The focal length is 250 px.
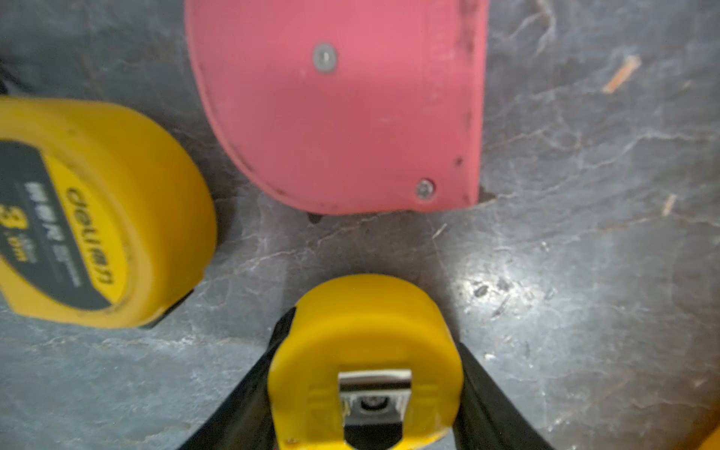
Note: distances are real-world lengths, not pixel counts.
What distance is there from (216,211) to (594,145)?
11.3 centimetres

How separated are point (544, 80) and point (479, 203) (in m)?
0.033

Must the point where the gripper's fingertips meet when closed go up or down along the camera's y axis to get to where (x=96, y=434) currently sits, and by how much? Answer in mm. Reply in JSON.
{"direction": "down", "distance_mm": 53}

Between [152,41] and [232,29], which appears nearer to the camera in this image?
[232,29]

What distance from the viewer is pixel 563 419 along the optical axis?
0.103 metres

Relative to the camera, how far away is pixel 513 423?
0.060m

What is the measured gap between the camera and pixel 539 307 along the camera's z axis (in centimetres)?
8.6

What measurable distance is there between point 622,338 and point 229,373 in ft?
0.495

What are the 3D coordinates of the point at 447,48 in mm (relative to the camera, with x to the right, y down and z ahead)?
(15, -28, 45)

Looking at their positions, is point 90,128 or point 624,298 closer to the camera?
point 90,128

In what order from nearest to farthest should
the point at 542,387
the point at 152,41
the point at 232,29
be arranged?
the point at 232,29 → the point at 152,41 → the point at 542,387

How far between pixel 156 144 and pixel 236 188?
22 millimetres

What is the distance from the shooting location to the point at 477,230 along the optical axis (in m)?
0.078

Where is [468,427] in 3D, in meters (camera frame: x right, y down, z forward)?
(0.032, 0.060, 0.077)

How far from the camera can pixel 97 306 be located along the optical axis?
6.3cm

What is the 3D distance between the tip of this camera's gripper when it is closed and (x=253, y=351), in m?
0.045

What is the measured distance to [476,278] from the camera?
0.084 meters

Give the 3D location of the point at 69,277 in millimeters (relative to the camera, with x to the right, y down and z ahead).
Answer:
(-71, 13, 61)

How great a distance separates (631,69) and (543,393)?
10.6cm

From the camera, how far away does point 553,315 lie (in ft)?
0.285

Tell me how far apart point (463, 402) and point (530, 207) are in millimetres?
59

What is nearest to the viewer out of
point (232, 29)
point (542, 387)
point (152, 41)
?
point (232, 29)

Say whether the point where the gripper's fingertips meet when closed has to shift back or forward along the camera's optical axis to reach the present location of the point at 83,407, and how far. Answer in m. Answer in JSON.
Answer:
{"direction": "forward", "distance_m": 0.027}

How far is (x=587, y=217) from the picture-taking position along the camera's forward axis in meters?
0.075

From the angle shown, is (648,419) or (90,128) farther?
(648,419)

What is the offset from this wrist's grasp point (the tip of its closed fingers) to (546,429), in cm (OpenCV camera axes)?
(7.6, 3.3, 1.0)

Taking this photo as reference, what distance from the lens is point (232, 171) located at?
77 millimetres
